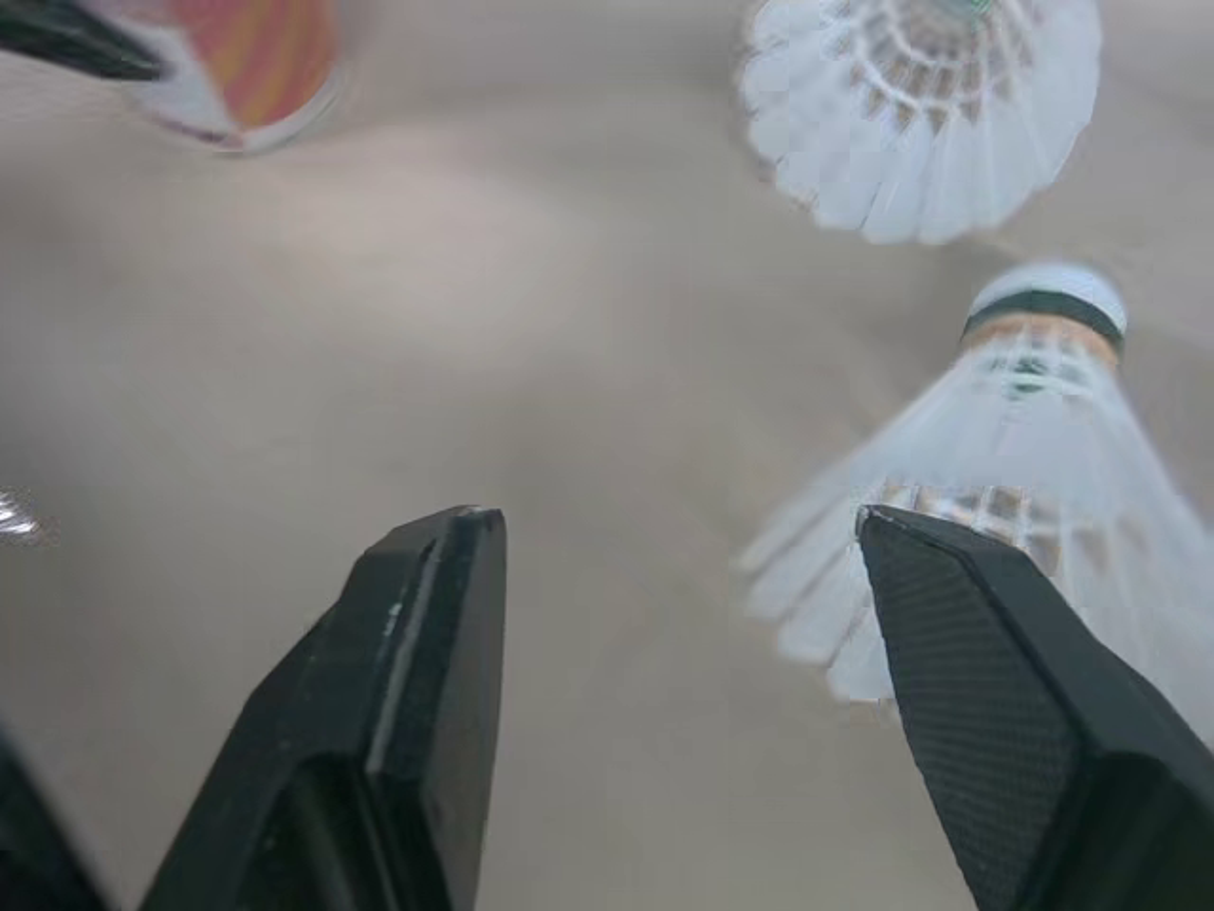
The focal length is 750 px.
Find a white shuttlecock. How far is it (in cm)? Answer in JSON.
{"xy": [913, 118], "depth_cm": 17.7}
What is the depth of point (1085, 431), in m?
0.14
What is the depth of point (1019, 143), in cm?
16.8
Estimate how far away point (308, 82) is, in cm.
21.5
